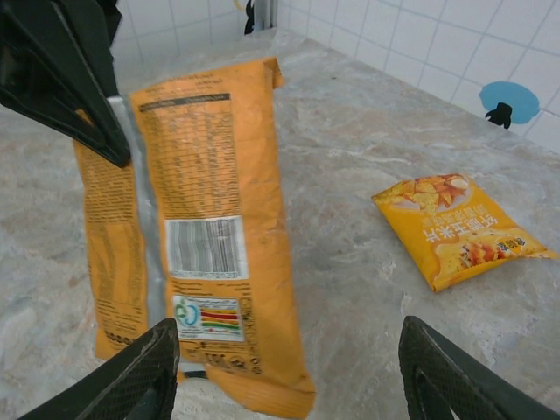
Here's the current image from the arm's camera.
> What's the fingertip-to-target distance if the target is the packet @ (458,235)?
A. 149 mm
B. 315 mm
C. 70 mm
B. 315 mm
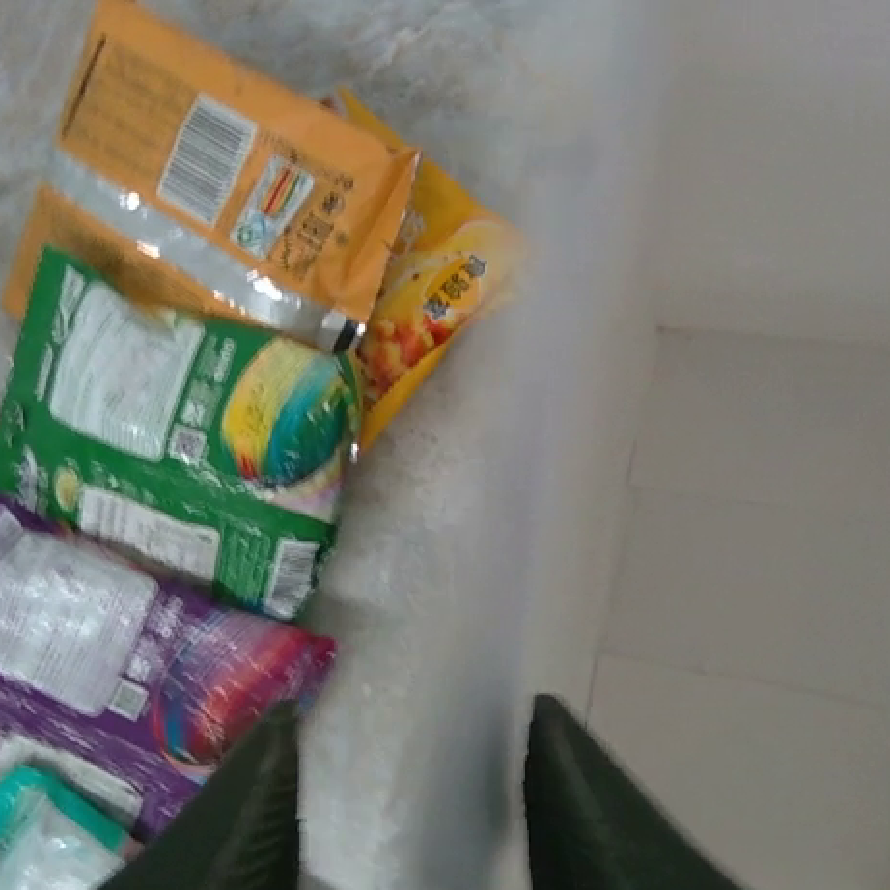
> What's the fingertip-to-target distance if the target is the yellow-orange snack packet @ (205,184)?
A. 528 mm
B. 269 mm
B. 269 mm
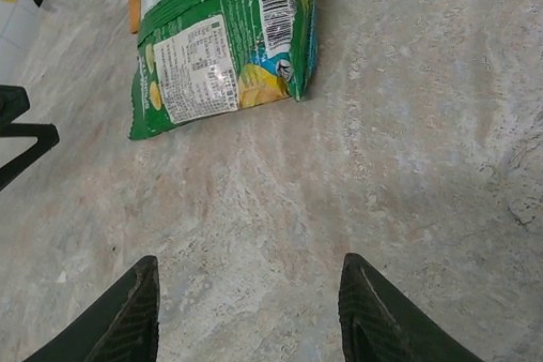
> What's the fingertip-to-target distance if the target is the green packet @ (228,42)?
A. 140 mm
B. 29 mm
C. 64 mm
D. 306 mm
A. 140 mm
